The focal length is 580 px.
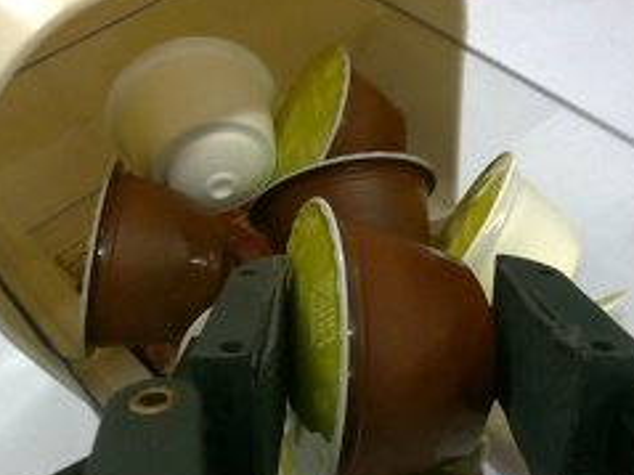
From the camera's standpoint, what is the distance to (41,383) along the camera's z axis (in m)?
0.305

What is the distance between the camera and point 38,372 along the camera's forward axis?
311 mm

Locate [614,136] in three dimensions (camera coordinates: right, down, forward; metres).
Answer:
(0.189, -0.064, 0.358)

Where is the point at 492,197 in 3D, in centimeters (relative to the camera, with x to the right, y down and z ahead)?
(3.9, -0.9, 12.6)

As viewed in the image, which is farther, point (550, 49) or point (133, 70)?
point (550, 49)

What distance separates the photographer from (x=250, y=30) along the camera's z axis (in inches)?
6.94

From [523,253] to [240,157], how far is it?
3.24 inches

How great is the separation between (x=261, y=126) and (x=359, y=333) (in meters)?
0.103

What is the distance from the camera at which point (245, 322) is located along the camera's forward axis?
7.9 centimetres

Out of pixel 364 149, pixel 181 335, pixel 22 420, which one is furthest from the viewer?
pixel 22 420

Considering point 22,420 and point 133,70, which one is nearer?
point 133,70

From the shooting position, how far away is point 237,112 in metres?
0.166

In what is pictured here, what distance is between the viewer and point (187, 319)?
0.132 metres

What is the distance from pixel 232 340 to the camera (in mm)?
74

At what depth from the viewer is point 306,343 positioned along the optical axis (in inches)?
3.48

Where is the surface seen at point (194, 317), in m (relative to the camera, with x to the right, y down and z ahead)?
(-0.028, 0.018, 0.132)

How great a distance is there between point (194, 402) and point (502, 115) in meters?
0.369

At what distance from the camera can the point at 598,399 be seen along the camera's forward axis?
7.0 centimetres

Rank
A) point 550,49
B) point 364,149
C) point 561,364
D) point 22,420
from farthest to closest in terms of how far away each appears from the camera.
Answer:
point 550,49 → point 22,420 → point 364,149 → point 561,364

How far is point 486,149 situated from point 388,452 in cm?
31.7

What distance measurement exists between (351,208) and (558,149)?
0.911ft
